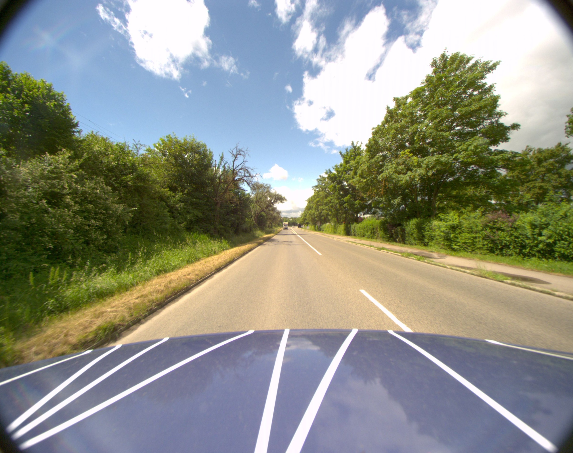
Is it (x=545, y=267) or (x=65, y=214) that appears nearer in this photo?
(x=65, y=214)

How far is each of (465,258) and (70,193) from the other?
16.5 m

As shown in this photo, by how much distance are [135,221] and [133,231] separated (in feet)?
2.71

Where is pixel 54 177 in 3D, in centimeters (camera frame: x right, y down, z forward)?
(-760, -169, 657)

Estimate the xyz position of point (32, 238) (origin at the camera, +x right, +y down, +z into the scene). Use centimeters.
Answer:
(-721, 28, 569)

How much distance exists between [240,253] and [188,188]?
842cm

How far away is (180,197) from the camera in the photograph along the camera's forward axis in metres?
15.5

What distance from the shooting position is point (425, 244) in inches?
567

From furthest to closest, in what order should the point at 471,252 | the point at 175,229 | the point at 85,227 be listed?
the point at 175,229 → the point at 471,252 → the point at 85,227

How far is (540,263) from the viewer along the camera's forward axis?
7821 millimetres

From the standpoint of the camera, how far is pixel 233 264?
9.25 m

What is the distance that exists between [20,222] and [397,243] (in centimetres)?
2088

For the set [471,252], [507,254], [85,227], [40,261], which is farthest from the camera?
[471,252]

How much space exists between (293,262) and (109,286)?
20.8ft

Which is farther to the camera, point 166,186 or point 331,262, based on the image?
point 166,186

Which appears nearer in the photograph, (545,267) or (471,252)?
(545,267)

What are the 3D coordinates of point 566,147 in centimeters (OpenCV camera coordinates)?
(3201, -929, 2307)

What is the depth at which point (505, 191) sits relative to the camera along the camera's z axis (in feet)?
41.2

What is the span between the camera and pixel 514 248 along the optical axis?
8521mm

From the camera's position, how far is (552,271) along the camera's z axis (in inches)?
260

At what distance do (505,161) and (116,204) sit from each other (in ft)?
71.4

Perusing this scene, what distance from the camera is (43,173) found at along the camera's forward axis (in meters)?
6.39

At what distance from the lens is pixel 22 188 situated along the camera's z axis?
19.0 ft
